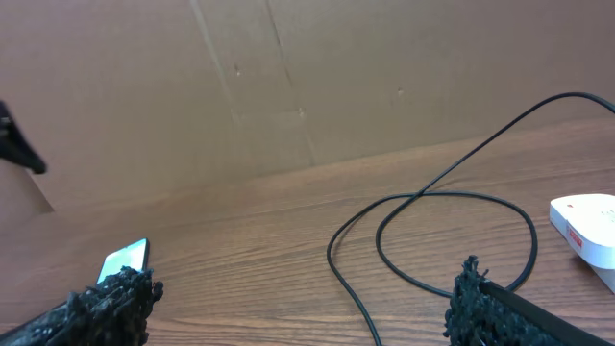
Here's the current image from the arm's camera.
Tell me the sideways offset of the white plug relative to the end effector. (in meters) Leave out the unit. Use signs: + is left.
-0.264

How far must I push the gripper forward so the fingertips line up with the white plug (meters)? Leave out the unit.
0.182

